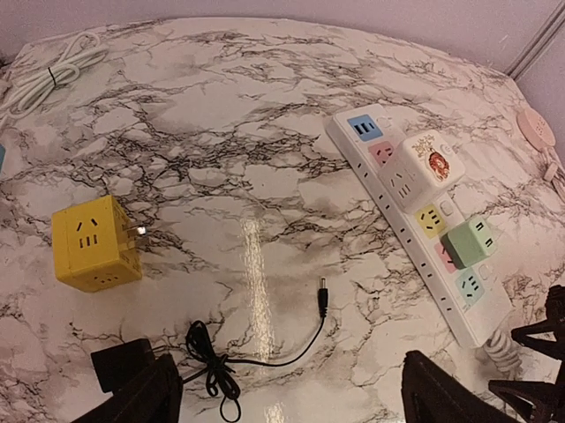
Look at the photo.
<question>If this photo were rotated a quarter turn anticlockwise, which part would the green plug at (470, 242) end up in, bottom or top?</question>
<answer>top</answer>
<question>Hit the power strip at (471, 299) sideways toward the nearest side edge of the frame. Which way is that, left or right?</question>
<answer>right</answer>
